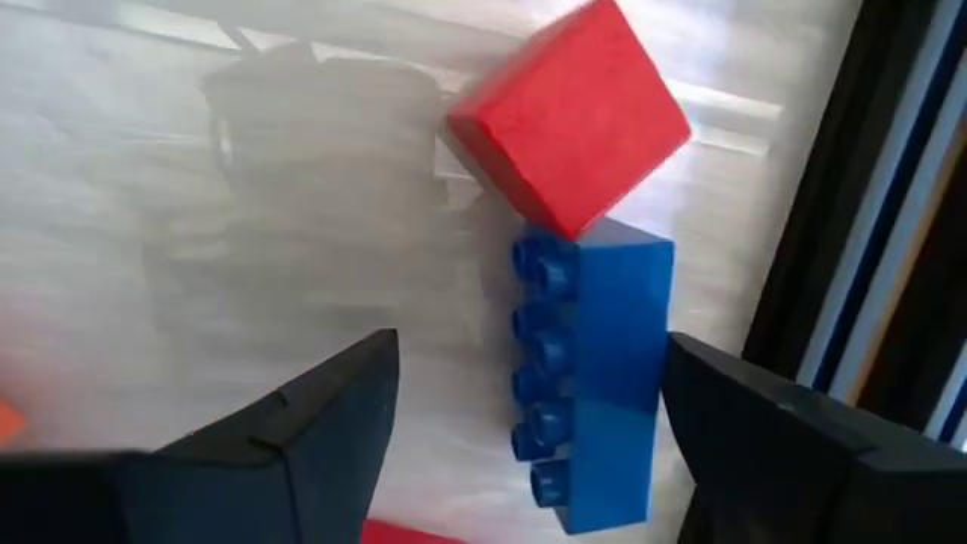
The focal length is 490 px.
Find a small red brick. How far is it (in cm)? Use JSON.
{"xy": [568, 126], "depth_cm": 8.4}
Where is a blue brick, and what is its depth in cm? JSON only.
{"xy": [590, 319], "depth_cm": 9.4}
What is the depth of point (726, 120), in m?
0.122
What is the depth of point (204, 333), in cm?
10.8
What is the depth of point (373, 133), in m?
0.105
